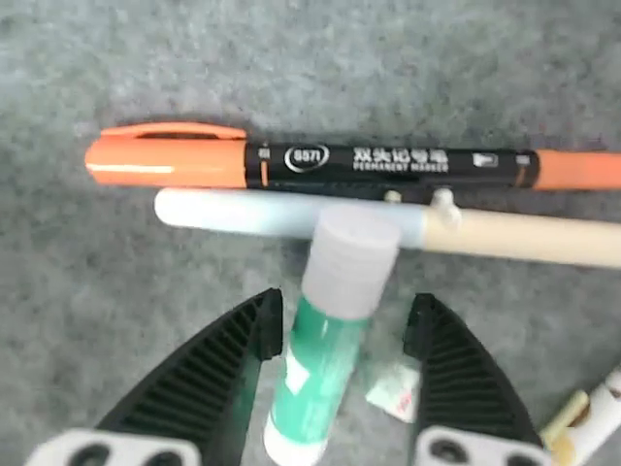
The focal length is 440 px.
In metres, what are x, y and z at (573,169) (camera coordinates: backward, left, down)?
(-0.110, -0.064, -0.016)

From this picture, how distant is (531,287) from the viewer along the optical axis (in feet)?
0.426

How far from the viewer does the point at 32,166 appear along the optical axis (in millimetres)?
120

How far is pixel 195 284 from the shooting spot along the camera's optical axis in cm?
12.9

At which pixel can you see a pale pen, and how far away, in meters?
(290, 213), 0.113 meters

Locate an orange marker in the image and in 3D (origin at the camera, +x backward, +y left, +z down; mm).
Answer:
(320, 161), at (-109, 0, -18)

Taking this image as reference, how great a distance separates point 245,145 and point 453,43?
0.057m

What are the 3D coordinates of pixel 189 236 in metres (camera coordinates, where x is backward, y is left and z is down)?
(-0.125, 0.037, 0.001)

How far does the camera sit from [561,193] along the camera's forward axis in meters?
0.120

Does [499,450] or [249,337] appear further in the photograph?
[249,337]

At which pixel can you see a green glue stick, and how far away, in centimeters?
(326, 380), 11.2 centimeters

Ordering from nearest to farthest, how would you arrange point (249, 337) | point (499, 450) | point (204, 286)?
point (499, 450)
point (249, 337)
point (204, 286)

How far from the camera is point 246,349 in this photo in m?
0.103

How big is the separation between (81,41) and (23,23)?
0.015 metres

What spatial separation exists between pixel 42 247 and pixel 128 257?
0.082ft

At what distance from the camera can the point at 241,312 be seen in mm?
113

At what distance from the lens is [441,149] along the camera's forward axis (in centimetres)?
11.1

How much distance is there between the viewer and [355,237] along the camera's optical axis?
97 mm
